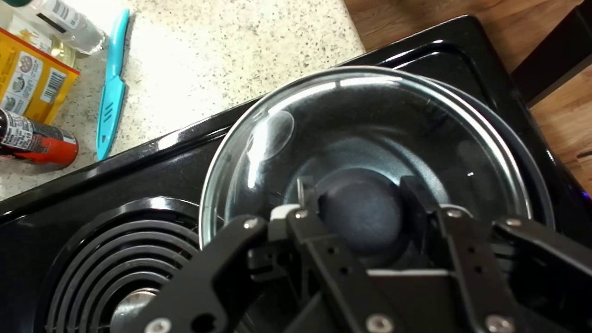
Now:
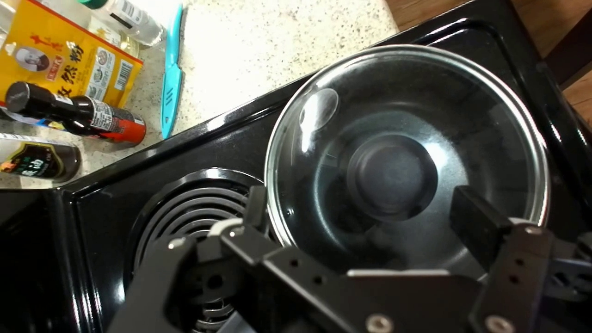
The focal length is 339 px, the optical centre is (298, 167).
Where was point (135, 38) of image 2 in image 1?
[70, 45]
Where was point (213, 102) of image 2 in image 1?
[161, 120]
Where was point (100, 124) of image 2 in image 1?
[15, 142]
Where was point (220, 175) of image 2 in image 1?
[164, 205]
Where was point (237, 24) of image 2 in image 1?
[190, 36]
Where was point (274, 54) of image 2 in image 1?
[231, 70]
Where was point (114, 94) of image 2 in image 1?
[40, 107]
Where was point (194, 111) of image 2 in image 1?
[138, 130]
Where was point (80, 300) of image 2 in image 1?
out of view
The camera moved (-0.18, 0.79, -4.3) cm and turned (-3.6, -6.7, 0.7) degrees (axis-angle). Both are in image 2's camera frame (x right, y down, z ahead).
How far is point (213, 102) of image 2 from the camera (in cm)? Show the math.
Match in image 1: (161, 120)
Lens distortion: small
Corrected for the turn = (161, 120) rotated by (3.6, 6.7, -0.7) degrees = (203, 102)
Parallax in x = 203 - 213 = -10 px
Pixels from centre = 203 - 298 = -95 px
Depth = (focal length * move right - pixels from centre * move ahead) / parallax = (339 * (-0.18) - (-95) * (-4.3)) / (-10) = (-61.02 - 408.5) / (-10) = -469.52 / (-10) = 47.0 cm
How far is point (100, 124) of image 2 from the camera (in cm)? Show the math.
Match in image 1: (15, 142)
Lens distortion: small
Corrected for the turn = (15, 142) rotated by (3.6, 6.7, -0.7) degrees = (75, 126)
Parallax in x = 75 - 100 = -25 px
Pixels from centre = 75 - 298 = -223 px
Depth = (focal length * move right - pixels from centre * move ahead) / parallax = (339 * (-0.18) - (-223) * (-4.3)) / (-25) = (-61.02 - 958.9) / (-25) = -1019.92 / (-25) = 40.8 cm
